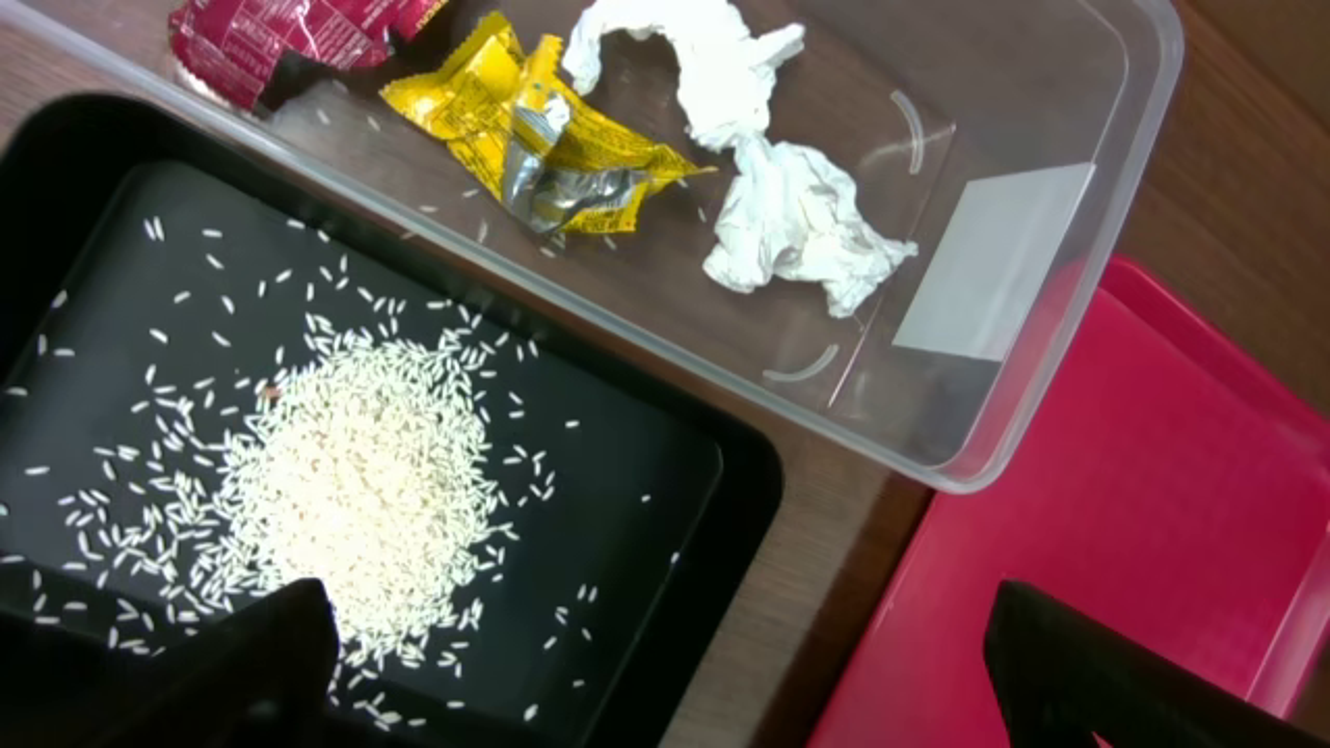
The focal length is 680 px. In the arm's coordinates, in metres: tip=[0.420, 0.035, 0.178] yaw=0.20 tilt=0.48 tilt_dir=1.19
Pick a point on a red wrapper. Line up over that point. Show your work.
Red wrapper: pixel (233, 34)
Spot straight below the gripper: (536, 432)
Gap right in the image ≈ -0.099 m
Gap up in the image ≈ 0.135 m
Image right, in the arm's axes = (cos(yaw), sin(yaw)) = (cos(0.20), sin(0.20)) = (0.980, 0.199)
Image up, in the arm's axes = (-sin(yaw), cos(yaw)) = (-0.199, 0.980)
Move = gap right × image right + gap up × image up = -0.099 × (0.980, 0.199) + 0.135 × (-0.199, 0.980) = (-0.124, 0.113) m
Target = tip + move = (0.420, 0.035) + (-0.124, 0.113) = (0.296, 0.148) m
Length of the move = √((-0.124)² + 0.113²) = 0.168 m
Lined up already (within 0.02 m)? 0.168 ≥ 0.02, so no
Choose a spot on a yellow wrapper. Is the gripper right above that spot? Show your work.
Yellow wrapper: pixel (479, 102)
Spot straight below the gripper: (536, 432)
Gap right in the image ≈ -0.023 m
Gap up in the image ≈ 0.124 m
Image right, in the arm's axes = (cos(yaw), sin(yaw)) = (cos(0.20), sin(0.20)) = (0.980, 0.199)
Image up, in the arm's axes = (-sin(yaw), cos(yaw)) = (-0.199, 0.980)
Move = gap right × image right + gap up × image up = -0.023 × (0.980, 0.199) + 0.124 × (-0.199, 0.980) = (-0.047, 0.117) m
Target = tip + move = (0.420, 0.035) + (-0.047, 0.117) = (0.373, 0.152) m
Length of the move = √((-0.047)² + 0.117²) = 0.126 m
Lined up (within 0.02 m)? 0.126 ≥ 0.02, so no
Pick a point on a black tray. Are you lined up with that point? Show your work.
Black tray: pixel (109, 165)
Spot straight below the gripper: (536, 432)
Gap right in the image ≈ -0.140 m
Gap up in the image ≈ 0.094 m
Image right, in the arm's axes = (cos(yaw), sin(yaw)) = (cos(0.20), sin(0.20)) = (0.980, 0.199)
Image up, in the arm's axes = (-sin(yaw), cos(yaw)) = (-0.199, 0.980)
Move = gap right × image right + gap up × image up = -0.140 × (0.980, 0.199) + 0.094 × (-0.199, 0.980) = (-0.156, 0.064) m
Target = tip + move = (0.420, 0.035) + (-0.156, 0.064) = (0.264, 0.099) m
Length of the move = √((-0.156)² + 0.064²) = 0.169 m
Lined up (within 0.02 m)? 0.169 ≥ 0.02, so no
